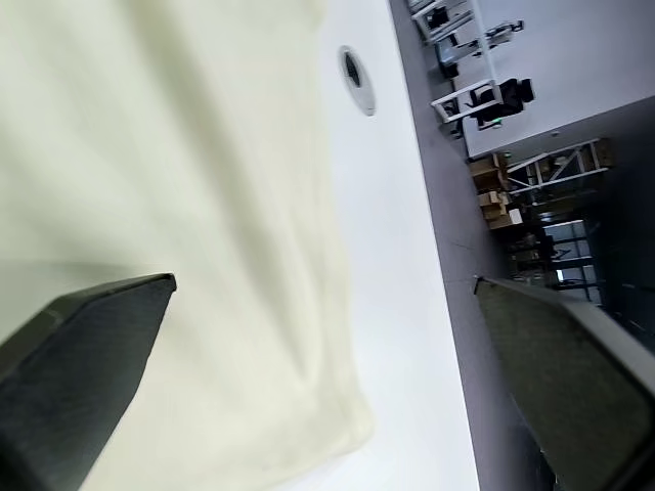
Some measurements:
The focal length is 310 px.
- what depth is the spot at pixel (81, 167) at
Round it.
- around 9 centimeters
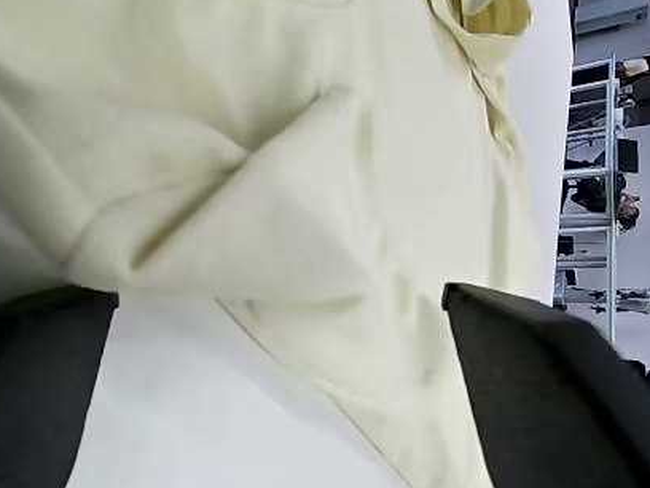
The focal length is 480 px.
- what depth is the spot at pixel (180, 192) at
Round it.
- around 10 centimeters
